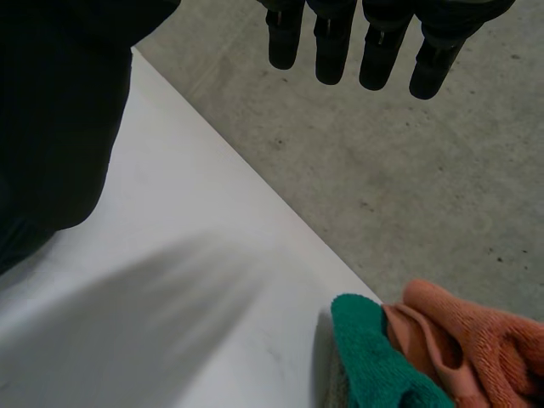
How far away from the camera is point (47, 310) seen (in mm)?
185

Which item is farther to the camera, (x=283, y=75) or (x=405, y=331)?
(x=283, y=75)

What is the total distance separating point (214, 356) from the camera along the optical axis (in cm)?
24.6

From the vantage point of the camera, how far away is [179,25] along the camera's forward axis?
0.678 m

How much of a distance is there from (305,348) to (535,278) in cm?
48.7

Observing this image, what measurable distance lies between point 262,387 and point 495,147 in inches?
21.40

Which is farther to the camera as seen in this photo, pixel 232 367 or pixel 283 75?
pixel 283 75

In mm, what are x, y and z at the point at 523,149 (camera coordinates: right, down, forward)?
(421, -86, 549)

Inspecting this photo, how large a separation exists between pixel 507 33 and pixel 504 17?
25mm

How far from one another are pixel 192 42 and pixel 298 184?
0.360 meters

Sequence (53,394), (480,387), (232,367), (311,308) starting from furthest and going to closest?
(311,308) > (232,367) > (480,387) > (53,394)

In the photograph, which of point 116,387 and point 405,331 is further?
point 405,331

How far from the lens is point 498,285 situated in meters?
0.592

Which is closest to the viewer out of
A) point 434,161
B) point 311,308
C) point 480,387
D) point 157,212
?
point 480,387

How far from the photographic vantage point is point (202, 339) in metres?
0.250

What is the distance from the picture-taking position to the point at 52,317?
184 millimetres

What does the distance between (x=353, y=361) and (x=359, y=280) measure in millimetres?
414

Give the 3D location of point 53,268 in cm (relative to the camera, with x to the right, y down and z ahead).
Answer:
(-13.4, 4.1, 20.6)

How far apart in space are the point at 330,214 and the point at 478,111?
0.308 m

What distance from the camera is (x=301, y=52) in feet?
2.036

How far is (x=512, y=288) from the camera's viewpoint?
1.927ft

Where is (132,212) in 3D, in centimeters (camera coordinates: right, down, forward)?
(-12.3, 1.0, 29.9)

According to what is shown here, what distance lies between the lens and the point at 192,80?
0.691 metres
